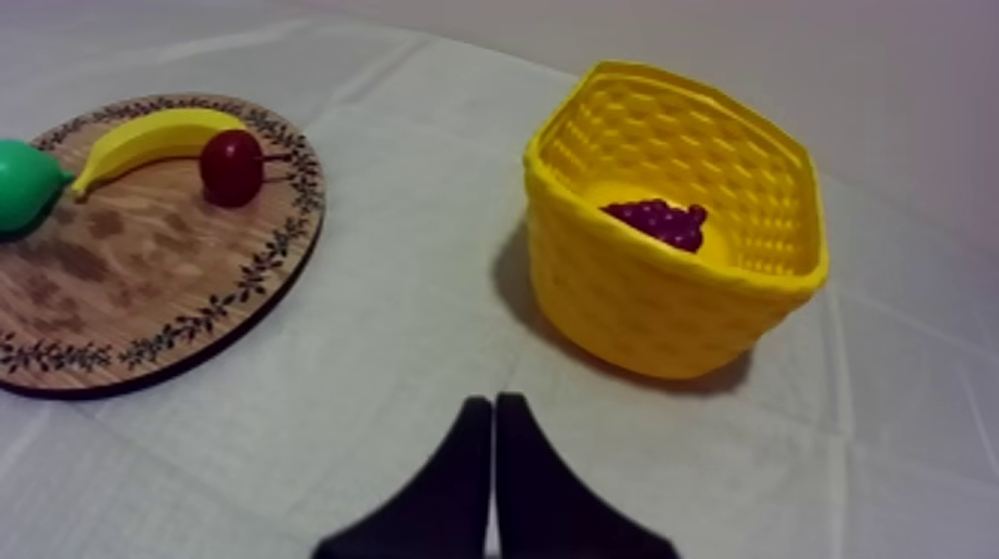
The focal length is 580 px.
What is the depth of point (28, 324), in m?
0.26
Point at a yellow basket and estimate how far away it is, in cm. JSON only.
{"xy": [639, 320], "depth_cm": 29.5}
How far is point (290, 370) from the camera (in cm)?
29.3
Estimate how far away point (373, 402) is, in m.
0.29
